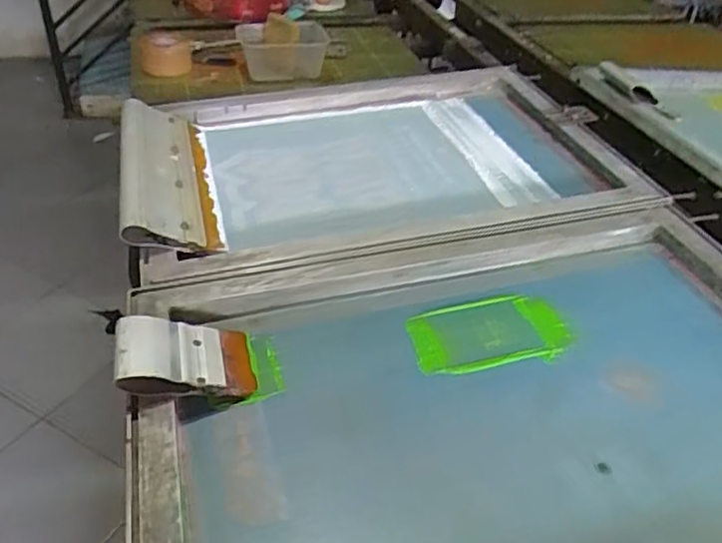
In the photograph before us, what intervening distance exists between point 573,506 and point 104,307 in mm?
1718

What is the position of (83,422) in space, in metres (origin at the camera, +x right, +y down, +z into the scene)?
(-0.724, 0.394, 1.653)

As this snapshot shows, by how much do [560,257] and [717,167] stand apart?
0.309 meters

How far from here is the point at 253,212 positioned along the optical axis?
2.785ft

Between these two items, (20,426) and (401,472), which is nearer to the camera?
(401,472)

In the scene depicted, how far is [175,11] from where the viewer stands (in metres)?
1.391

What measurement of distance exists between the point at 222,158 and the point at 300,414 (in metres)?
0.507

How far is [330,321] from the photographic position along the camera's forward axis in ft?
2.223

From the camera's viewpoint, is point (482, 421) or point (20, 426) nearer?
point (482, 421)

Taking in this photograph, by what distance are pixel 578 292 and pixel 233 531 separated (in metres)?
0.440

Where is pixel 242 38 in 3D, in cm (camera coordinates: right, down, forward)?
(-22.9, -45.1, 122.7)

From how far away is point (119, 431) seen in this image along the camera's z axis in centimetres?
164.3

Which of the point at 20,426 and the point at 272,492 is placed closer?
the point at 272,492

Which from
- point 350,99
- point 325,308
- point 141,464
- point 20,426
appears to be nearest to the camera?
point 141,464

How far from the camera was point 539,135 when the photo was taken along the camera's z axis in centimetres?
104.0

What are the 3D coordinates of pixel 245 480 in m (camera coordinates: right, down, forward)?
(-0.095, 0.173, 0.526)

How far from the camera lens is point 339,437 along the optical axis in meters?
0.558

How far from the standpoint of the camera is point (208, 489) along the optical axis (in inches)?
20.56

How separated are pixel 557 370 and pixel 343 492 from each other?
250 mm

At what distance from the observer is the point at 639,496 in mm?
528

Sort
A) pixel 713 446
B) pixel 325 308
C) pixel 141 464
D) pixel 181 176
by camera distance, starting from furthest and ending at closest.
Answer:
pixel 181 176
pixel 325 308
pixel 713 446
pixel 141 464

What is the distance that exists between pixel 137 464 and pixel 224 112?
65.9 centimetres

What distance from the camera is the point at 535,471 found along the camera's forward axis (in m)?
0.538
